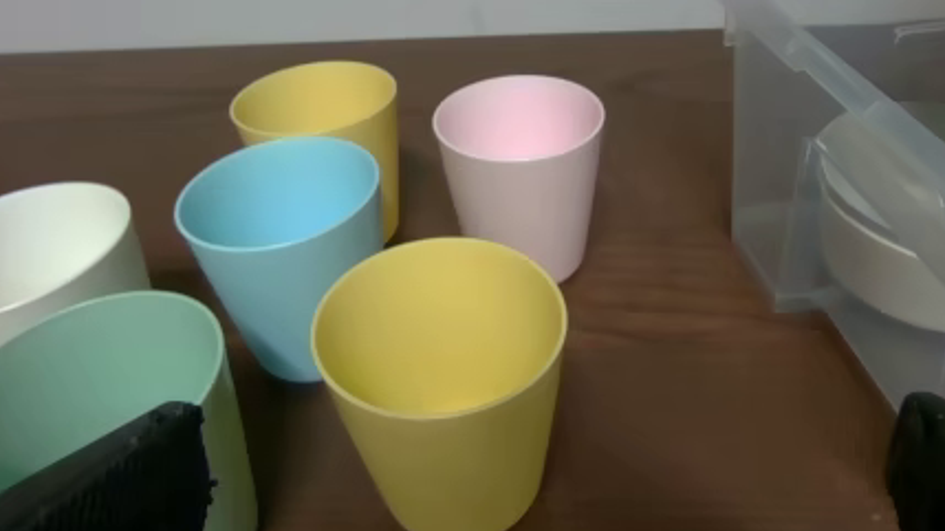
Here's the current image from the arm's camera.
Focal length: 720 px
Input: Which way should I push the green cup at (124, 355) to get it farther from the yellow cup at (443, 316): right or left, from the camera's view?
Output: Left.
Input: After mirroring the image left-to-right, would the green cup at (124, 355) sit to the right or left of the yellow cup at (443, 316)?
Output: Right.
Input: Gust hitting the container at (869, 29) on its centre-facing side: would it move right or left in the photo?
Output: Right.
